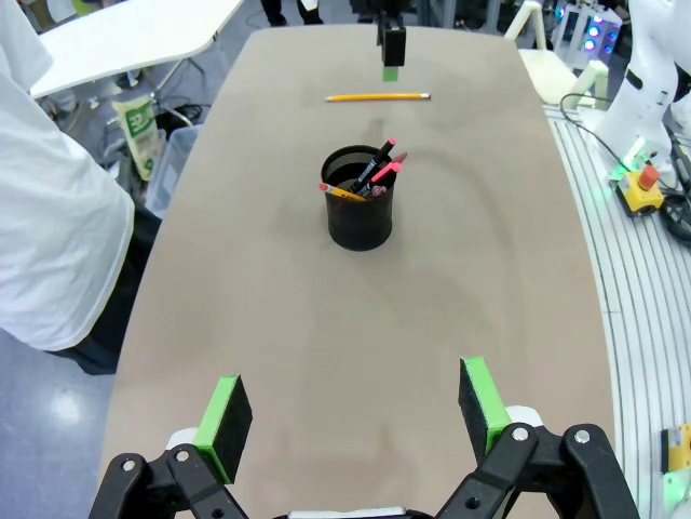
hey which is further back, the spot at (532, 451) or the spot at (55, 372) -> spot at (55, 372)
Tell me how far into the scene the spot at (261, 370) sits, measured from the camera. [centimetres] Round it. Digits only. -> 42
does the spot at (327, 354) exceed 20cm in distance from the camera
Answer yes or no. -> yes
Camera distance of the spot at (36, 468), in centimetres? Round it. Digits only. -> 116
